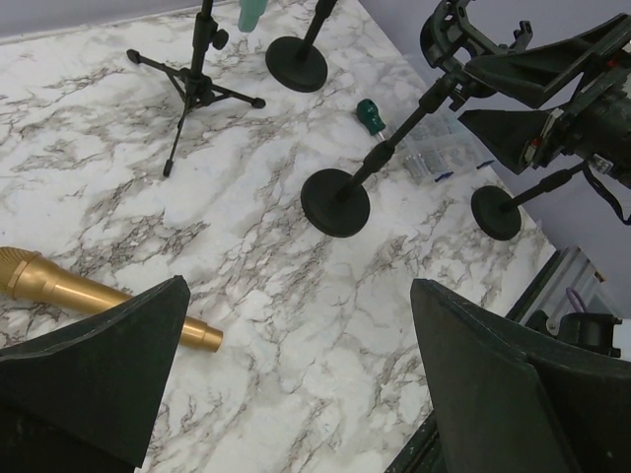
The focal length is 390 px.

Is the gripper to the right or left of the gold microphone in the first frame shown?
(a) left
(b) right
b
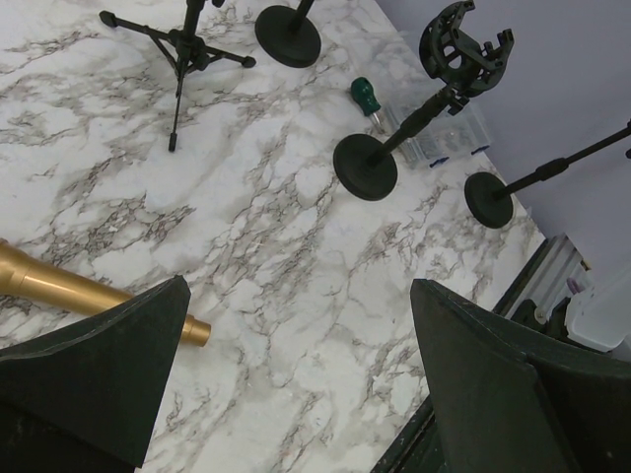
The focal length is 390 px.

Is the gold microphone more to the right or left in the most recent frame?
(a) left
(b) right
a
